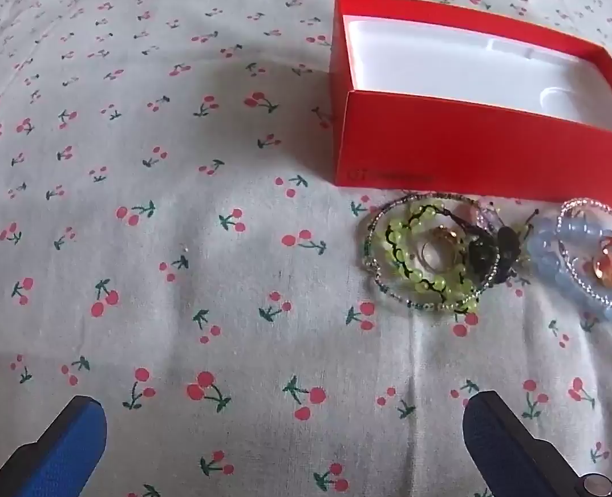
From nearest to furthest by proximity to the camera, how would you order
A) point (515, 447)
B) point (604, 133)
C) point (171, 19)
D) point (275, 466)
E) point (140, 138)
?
point (515, 447), point (275, 466), point (604, 133), point (140, 138), point (171, 19)

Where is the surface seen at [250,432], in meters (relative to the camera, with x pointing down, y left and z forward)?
(0.067, 0.020, 0.141)

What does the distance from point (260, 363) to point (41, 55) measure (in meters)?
0.316

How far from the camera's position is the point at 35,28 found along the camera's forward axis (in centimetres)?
30.6

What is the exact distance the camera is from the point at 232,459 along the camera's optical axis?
0.446ft

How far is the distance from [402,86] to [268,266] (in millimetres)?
107

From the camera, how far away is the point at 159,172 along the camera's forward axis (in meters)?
0.201

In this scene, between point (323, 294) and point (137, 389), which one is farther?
point (323, 294)

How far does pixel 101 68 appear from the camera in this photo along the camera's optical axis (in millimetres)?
250

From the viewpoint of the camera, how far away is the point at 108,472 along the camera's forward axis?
13.1 cm

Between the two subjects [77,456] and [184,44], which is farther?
[184,44]

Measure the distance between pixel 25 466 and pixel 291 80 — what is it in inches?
9.06

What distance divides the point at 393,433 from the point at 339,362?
0.113 ft

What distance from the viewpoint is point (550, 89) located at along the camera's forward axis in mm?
203

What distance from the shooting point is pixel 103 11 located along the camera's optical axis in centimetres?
29.9

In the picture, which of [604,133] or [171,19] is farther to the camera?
[171,19]

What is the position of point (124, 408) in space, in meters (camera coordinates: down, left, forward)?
(0.063, 0.072, 0.146)

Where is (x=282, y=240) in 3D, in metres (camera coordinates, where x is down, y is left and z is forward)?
(-0.004, 0.011, 0.185)

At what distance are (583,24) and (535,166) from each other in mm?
275

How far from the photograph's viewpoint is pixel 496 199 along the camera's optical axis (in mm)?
203

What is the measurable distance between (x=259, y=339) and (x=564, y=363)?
0.136 meters

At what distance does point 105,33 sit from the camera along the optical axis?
27.8 cm

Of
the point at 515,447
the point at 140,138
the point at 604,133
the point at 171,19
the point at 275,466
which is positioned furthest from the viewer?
the point at 171,19
